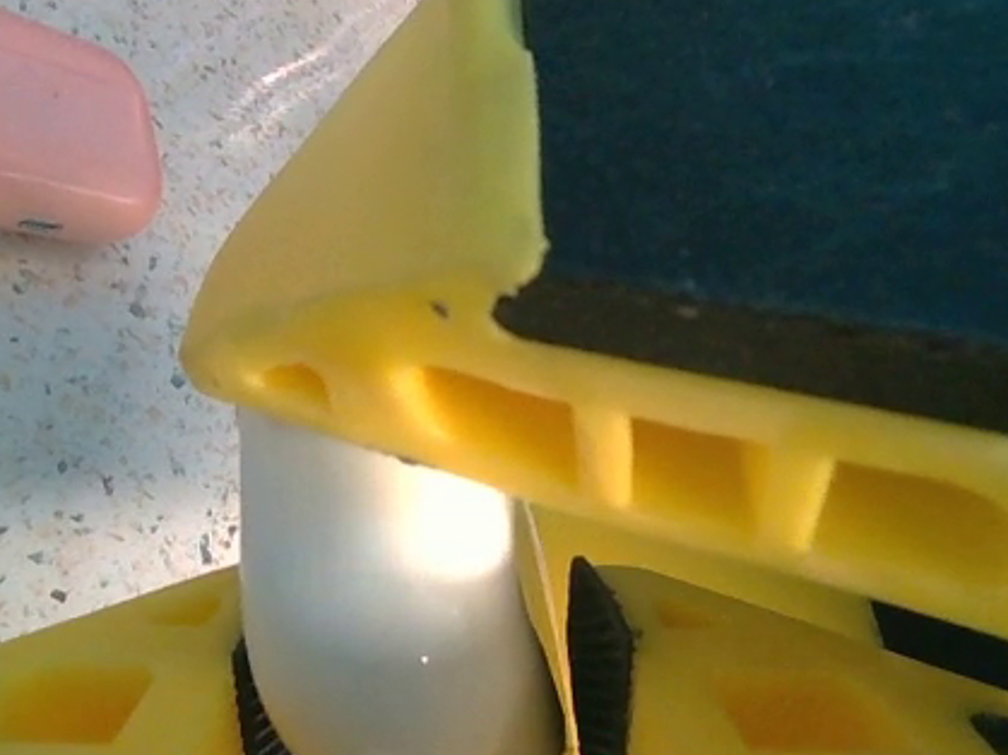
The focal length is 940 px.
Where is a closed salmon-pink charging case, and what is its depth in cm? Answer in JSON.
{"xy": [3, 114], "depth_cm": 16.6}
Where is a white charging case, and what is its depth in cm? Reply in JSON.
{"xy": [388, 631], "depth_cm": 6.2}
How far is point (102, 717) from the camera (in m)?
0.067
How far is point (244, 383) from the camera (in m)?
0.066
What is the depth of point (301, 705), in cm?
6.3
